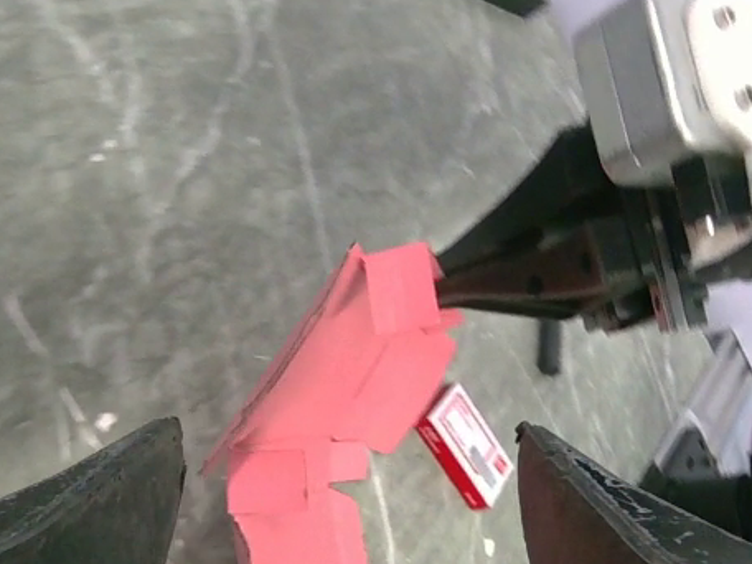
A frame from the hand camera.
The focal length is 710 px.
<question>I want to know the distance between the gripper fingertips and the box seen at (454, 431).</question>
<answer>approx. 275 millimeters</answer>
